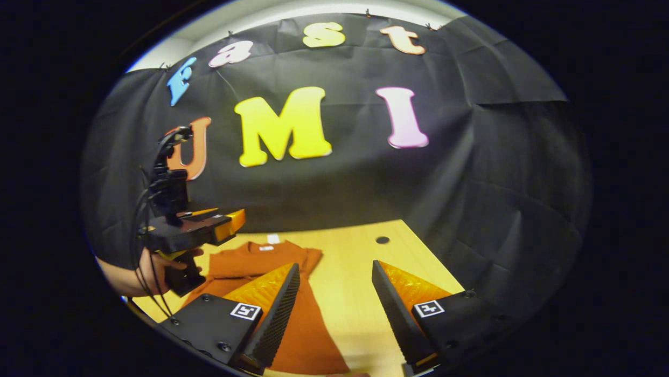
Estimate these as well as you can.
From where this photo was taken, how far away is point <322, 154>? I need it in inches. 24.4
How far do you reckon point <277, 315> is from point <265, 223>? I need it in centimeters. 70.8
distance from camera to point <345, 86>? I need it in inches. 22.7
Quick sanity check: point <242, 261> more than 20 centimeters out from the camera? Yep.
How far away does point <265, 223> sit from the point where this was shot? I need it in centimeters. 71.5
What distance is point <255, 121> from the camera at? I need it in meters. 0.570
